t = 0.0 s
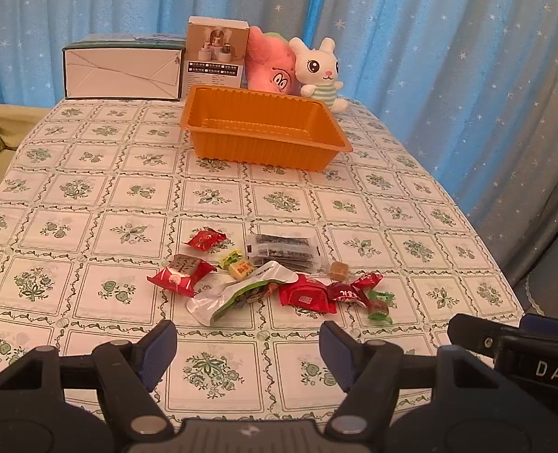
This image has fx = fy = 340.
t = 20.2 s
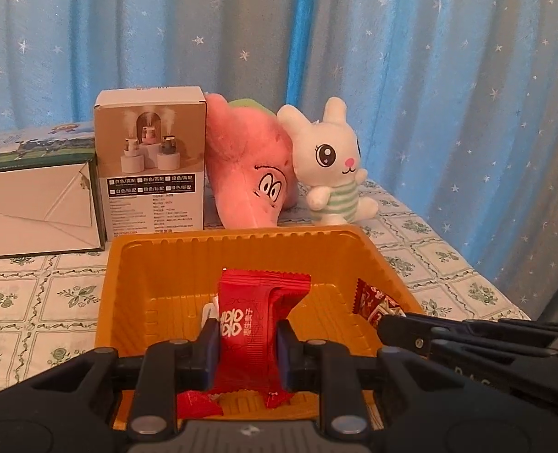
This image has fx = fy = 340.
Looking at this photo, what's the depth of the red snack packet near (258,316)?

13.9cm or so.

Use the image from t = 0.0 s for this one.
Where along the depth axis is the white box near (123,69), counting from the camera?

Its depth is about 64.0cm.

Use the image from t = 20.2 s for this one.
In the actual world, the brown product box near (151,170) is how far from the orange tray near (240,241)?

Best guess: 14.9cm.

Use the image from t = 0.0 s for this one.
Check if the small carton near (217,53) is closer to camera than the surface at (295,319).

no

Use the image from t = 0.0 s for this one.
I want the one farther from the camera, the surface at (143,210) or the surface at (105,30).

The farther one is the surface at (105,30).

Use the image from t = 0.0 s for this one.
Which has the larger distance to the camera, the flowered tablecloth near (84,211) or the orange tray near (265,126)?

Looks like the orange tray.

